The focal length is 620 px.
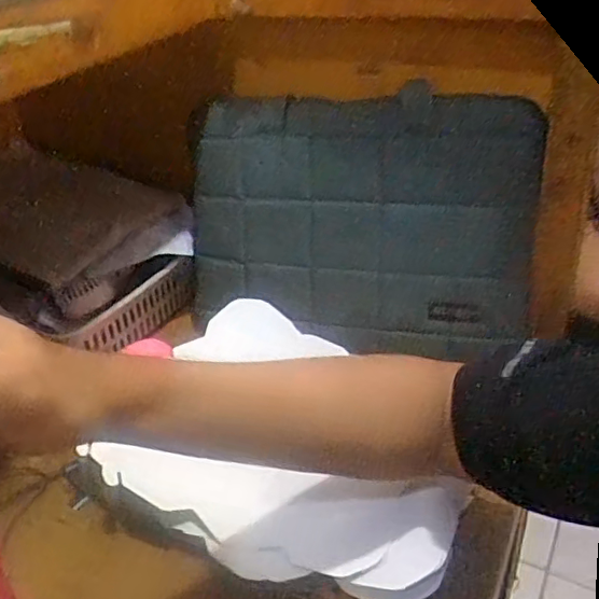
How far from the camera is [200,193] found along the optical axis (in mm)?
686

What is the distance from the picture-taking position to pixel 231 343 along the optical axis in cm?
66.1

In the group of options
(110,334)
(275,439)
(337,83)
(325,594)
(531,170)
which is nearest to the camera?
(275,439)

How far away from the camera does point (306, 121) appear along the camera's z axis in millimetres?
623

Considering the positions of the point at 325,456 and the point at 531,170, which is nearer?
the point at 325,456

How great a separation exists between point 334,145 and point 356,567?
0.39 m

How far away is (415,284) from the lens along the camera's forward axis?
2.082 feet

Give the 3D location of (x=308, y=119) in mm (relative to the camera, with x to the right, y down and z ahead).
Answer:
(9, -180, 622)

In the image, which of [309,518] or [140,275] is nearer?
[309,518]

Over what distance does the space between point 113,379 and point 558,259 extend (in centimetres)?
44.0

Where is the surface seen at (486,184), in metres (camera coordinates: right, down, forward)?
(0.172, -0.106, 0.573)

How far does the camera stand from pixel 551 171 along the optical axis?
1.734 ft

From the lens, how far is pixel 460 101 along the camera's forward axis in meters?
0.57

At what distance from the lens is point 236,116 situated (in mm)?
637

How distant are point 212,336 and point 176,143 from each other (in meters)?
0.21

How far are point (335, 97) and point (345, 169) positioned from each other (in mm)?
77

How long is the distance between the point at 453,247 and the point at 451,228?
18mm

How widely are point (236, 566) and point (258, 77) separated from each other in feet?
1.48

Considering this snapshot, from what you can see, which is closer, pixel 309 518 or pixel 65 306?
pixel 309 518

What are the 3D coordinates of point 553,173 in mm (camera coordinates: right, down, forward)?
(216, -107, 529)

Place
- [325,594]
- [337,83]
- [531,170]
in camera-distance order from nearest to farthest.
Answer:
[325,594], [531,170], [337,83]

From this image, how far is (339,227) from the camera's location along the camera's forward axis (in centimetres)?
64.8

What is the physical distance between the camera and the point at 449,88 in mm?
577
